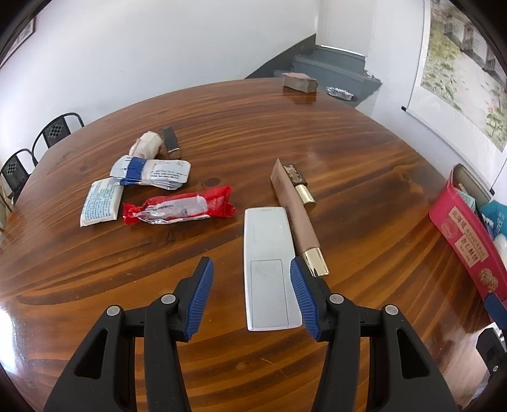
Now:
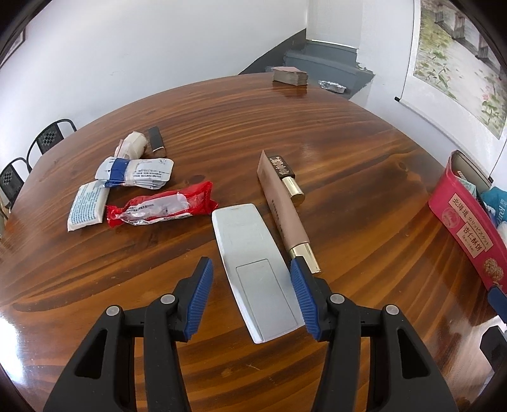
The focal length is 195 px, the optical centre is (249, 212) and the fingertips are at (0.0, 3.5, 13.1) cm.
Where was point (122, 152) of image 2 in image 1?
[138, 151]
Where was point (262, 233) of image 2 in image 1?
[284, 234]
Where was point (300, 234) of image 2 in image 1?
[312, 239]
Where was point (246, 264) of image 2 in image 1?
[261, 264]
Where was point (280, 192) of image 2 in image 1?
[294, 199]
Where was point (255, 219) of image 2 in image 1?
[281, 221]
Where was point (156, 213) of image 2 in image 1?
[175, 213]
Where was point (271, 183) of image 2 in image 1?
[285, 190]
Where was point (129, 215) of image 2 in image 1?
[147, 215]
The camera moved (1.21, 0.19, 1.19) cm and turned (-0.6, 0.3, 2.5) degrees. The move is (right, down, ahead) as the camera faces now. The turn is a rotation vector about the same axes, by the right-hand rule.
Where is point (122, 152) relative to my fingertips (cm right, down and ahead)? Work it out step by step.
In image 1: (138, 151)
Lens distortion: too large to triangulate
Depth by eye ~ 20.1 cm
Right of the camera ~ -16.1 cm
Down from the camera ~ -7.5 cm
From the fingertips = (right, down, depth) - fingertips = (-16.1, -7.5, 20.1) - (0.0, 3.5, 13.1) = (-16.1, -11.0, 7.0) cm
Between the fingers? no
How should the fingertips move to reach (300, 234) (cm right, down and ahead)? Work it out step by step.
In image 1: (312, 239)
Lens distortion: small
Corrected for the turn = (312, 239) rotated by (0.6, -0.3, -2.5) degrees = (312, 234)
Disparity in x = 312 - 300 = 12 px
Pixels from centre = 312 - 249 = 63 px
Depth = (focal length * move right - pixels from centre * move ahead) / disparity = (195 * 1.21 - 63 * 1.19) / 12 = (235.95 - 74.97) / 12 = 160.98 / 12 = 13.4 cm
Right of the camera = (x - centre x) * depth / focal length = (300 - 249) * 13.4 / 195 = 3.5 cm
Down from the camera = (y - centre y) * depth / focal length = (234 - 212) * 13.4 / 195 = 1.5 cm
From the fingertips = (right, down, depth) - fingertips = (3.5, 1.5, 13.4) - (0.0, 3.5, 13.1) = (3.5, -2.0, 0.3) cm
Between the fingers? maybe
